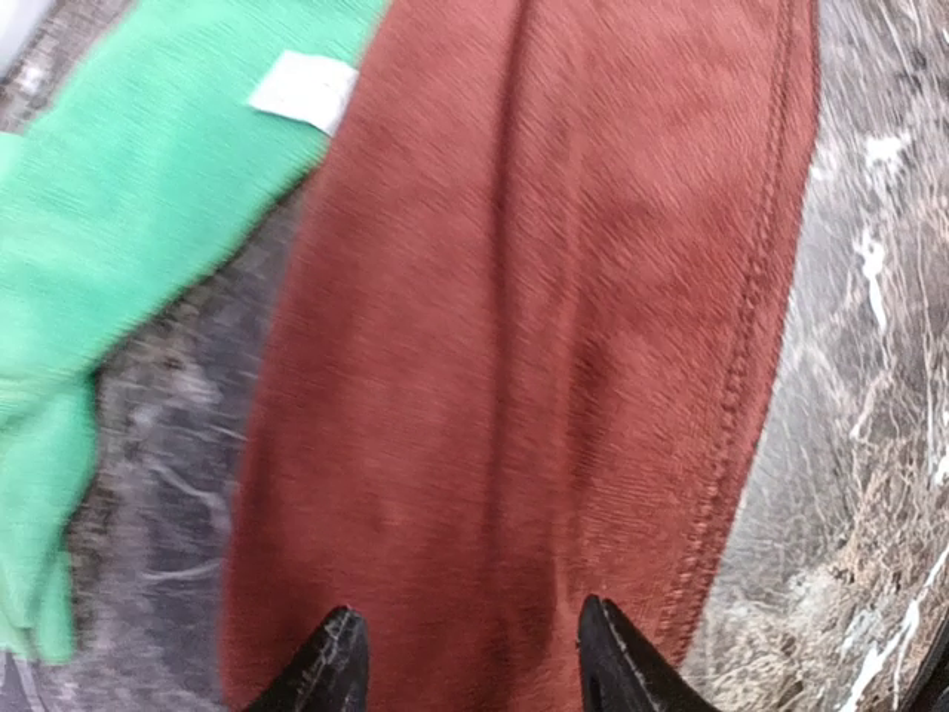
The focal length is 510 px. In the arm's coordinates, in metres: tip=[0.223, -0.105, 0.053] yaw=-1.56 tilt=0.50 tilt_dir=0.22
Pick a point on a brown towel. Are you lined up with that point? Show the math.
Brown towel: pixel (515, 378)
Where the gripper would land: (489, 567)
Gap right in the image ≈ 0.009 m
Gap up in the image ≈ 0.050 m
Image right, in the arm's axes = (cos(yaw), sin(yaw)) = (cos(-1.56), sin(-1.56)) = (0.011, -1.000)
Image up, in the arm's axes = (-sin(yaw), cos(yaw)) = (1.000, 0.011)
Move = gap right · image right + gap up · image up = 0.009 · (0.011, -1.000) + 0.050 · (1.000, 0.011) = (0.050, -0.008) m
Goal = tip + move = (0.223, -0.105) + (0.050, -0.008) = (0.273, -0.113) m
Distance to move = √(0.050² + (-0.008)²) = 0.051 m
Lined up (within 0.02 m)? 0.051 ≥ 0.02, so no
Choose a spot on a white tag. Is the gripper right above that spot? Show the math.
White tag: pixel (307, 88)
Where the gripper would land: (489, 567)
Gap right in the image ≈ -0.051 m
Gap up in the image ≈ 0.143 m
Image right, in the arm's axes = (cos(yaw), sin(yaw)) = (cos(-1.56), sin(-1.56)) = (0.011, -1.000)
Image up, in the arm's axes = (-sin(yaw), cos(yaw)) = (1.000, 0.011)
Move = gap right · image right + gap up · image up = -0.051 · (0.011, -1.000) + 0.143 · (1.000, 0.011) = (0.142, 0.053) m
Goal = tip + move = (0.223, -0.105) + (0.142, 0.053) = (0.365, -0.052) m
Distance to move = √(0.142² + 0.053²) = 0.152 m
Lined up (within 0.02 m)? 0.152 ≥ 0.02, so no
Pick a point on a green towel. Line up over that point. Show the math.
Green towel: pixel (137, 186)
Where the gripper would land: (489, 567)
Gap right in the image ≈ -0.114 m
Gap up in the image ≈ 0.117 m
Image right, in the arm's axes = (cos(yaw), sin(yaw)) = (cos(-1.56), sin(-1.56)) = (0.011, -1.000)
Image up, in the arm's axes = (-sin(yaw), cos(yaw)) = (1.000, 0.011)
Move = gap right · image right + gap up · image up = -0.114 · (0.011, -1.000) + 0.117 · (1.000, 0.011) = (0.116, 0.115) m
Goal = tip + move = (0.223, -0.105) + (0.116, 0.115) = (0.339, 0.010) m
Distance to move = √(0.116² + 0.115²) = 0.163 m
Lined up to begin with (within 0.02 m)? 0.163 ≥ 0.02, so no
